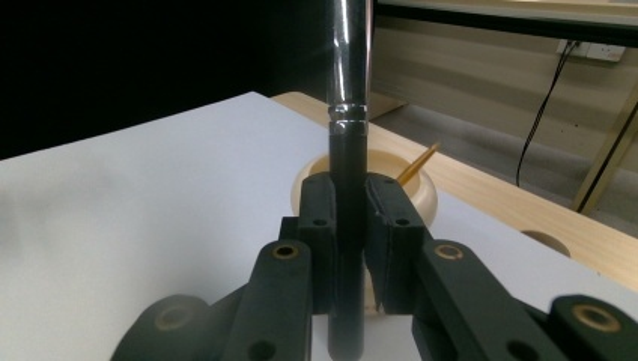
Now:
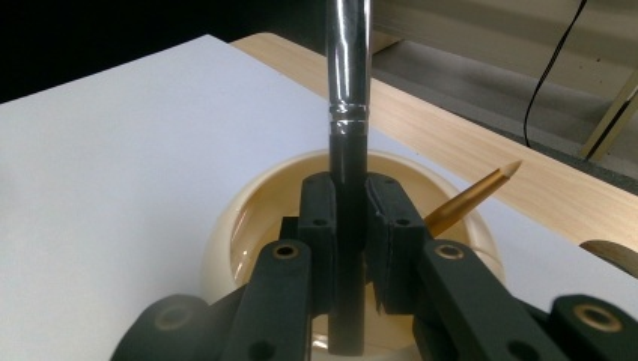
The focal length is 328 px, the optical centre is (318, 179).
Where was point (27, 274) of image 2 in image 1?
[147, 233]
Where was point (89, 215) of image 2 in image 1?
[181, 202]
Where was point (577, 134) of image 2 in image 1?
[567, 191]
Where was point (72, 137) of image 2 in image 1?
[161, 156]
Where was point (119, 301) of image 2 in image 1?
[209, 249]
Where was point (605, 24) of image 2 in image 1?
[577, 96]
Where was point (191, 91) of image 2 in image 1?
[244, 129]
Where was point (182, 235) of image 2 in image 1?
[247, 215]
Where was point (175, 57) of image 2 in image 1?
[229, 107]
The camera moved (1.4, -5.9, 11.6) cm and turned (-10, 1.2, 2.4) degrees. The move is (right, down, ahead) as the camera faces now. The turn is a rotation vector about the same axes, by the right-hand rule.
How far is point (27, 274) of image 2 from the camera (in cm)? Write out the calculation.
Match in image 1: (147, 233)
Lens distortion: small
Without the rotation = (147, 233) rotated by (10, -1.2, -2.4) degrees = (142, 183)
Shift in x = 142 - 27 = 115 px
Pixels from centre = 142 - 318 = -176 px
Depth = (focal length × move right - pixels from centre × move ahead) / shift = (328 × 1.4 - (-176) × 11.6) / 115 = (459.2 - (-2041.6)) / 115 = 2500.8 / 115 = 21.7 cm
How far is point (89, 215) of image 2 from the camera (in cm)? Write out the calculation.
Match in image 1: (181, 202)
Lens distortion: small
Without the rotation = (181, 202) rotated by (10, -1.2, -2.4) degrees = (173, 150)
Shift in x = 173 - 89 = 84 px
Pixels from centre = 173 - 318 = -145 px
Depth = (focal length × move right - pixels from centre × move ahead) / shift = (328 × 1.4 - (-145) × 11.6) / 84 = (459.2 - (-1682)) / 84 = 2141.2 / 84 = 25.5 cm
